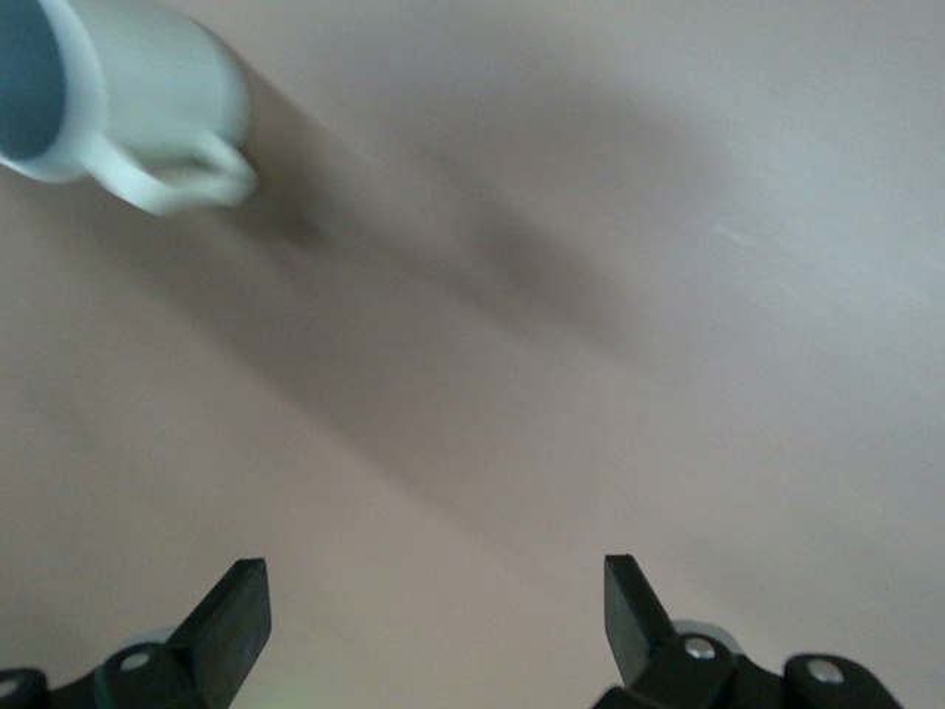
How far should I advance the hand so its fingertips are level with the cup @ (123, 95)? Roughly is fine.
Around 11 cm forward.
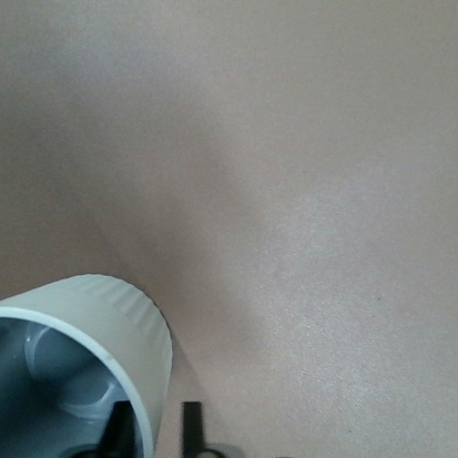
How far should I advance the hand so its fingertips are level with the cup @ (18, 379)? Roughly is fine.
Around 4 cm forward.
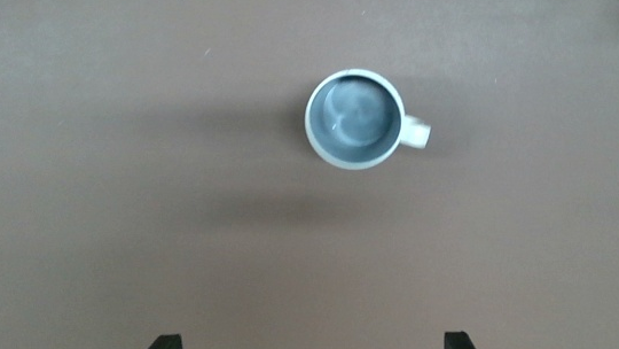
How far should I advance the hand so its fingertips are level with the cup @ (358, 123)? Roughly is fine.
Around 31 cm forward.
